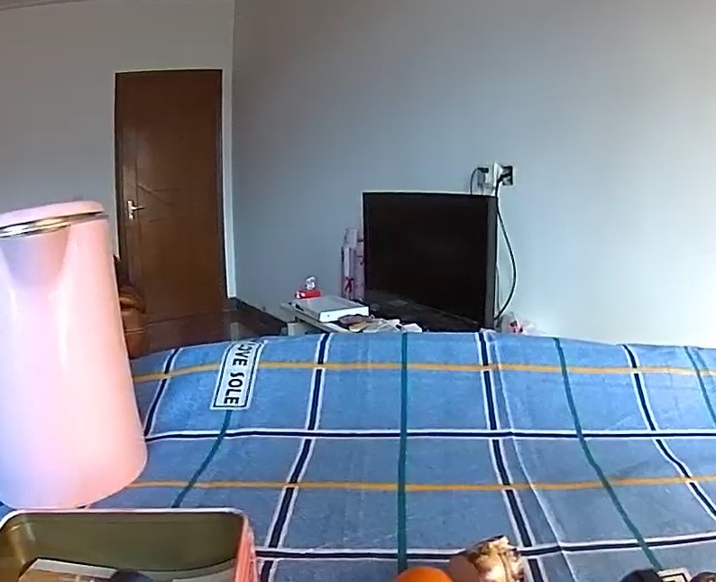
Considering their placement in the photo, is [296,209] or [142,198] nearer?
[296,209]

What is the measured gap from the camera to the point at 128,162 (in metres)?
4.028

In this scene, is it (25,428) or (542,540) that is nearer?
(542,540)

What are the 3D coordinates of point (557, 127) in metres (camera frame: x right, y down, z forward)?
(0.618, -0.546, 1.635)

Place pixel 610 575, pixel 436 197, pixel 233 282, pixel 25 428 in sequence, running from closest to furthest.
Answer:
1. pixel 610 575
2. pixel 25 428
3. pixel 436 197
4. pixel 233 282

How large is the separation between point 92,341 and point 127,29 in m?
4.416

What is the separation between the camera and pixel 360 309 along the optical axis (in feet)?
7.717

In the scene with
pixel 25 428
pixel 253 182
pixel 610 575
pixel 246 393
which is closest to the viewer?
pixel 610 575

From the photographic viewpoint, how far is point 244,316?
4356 mm

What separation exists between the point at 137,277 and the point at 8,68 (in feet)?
6.793

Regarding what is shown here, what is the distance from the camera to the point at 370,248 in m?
2.330

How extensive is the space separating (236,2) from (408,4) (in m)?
2.559

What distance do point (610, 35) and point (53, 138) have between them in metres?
3.778

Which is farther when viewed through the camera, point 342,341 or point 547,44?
point 547,44

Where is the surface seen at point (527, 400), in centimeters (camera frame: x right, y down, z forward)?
(15.2, 9.5, 47.4)

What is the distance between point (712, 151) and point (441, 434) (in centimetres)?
123.3

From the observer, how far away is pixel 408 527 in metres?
0.319

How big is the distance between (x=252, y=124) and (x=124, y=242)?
1.336 metres

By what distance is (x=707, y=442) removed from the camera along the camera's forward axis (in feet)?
1.380

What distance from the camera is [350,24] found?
8.768 feet

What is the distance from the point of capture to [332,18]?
283.1cm

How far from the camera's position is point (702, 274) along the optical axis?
4.104 feet

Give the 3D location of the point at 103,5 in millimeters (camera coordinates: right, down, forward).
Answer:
(-1995, -2394, 3668)
